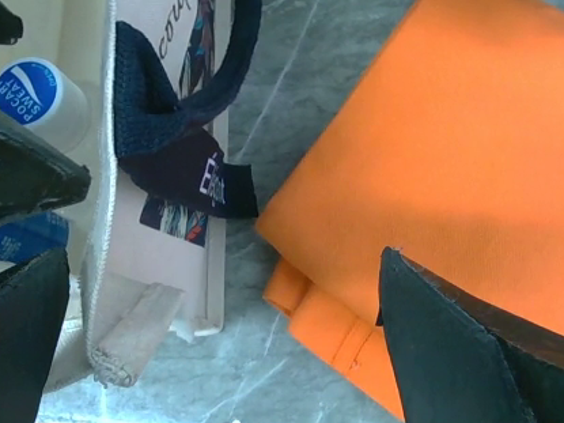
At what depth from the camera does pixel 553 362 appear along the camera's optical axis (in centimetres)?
7.8

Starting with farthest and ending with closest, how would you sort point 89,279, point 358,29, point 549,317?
point 358,29 > point 549,317 > point 89,279

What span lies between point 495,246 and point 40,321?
0.921ft

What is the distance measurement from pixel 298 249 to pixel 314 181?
4.5 cm

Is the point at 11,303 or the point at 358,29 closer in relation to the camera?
the point at 11,303

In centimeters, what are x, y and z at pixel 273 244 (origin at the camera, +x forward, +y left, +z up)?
(34.5, 0.6, -2.1)

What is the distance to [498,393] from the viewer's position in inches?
3.12

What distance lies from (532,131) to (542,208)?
5.1cm

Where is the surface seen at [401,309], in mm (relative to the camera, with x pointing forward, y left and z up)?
(129, -28, -23)

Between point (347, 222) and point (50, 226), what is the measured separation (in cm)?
17.5

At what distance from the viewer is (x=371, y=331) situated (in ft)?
1.120

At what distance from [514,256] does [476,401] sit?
0.269m

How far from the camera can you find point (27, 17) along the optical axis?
0.373m

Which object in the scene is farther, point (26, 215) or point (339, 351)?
point (339, 351)

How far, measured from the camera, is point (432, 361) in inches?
4.21

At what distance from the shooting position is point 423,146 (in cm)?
34.9

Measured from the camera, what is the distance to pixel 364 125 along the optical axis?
352 millimetres

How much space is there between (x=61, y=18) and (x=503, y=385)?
0.434m

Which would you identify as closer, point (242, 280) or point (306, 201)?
point (306, 201)

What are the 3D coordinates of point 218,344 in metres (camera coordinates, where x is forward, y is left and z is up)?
(0.363, 0.044, -0.090)

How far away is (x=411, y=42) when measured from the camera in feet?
1.176

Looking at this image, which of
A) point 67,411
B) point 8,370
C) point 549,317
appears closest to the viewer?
point 8,370

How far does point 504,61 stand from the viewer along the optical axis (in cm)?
36.0
